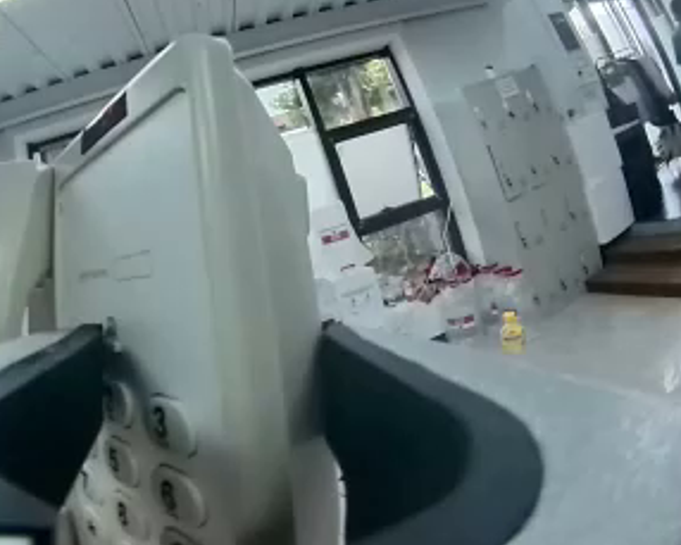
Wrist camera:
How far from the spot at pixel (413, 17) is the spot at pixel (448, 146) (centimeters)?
131.9cm
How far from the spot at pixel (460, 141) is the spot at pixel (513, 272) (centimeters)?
110.1cm
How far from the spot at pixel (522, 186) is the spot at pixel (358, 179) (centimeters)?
136.7cm
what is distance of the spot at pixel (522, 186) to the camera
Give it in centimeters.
288.6cm
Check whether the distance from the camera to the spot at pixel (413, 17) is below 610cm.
yes
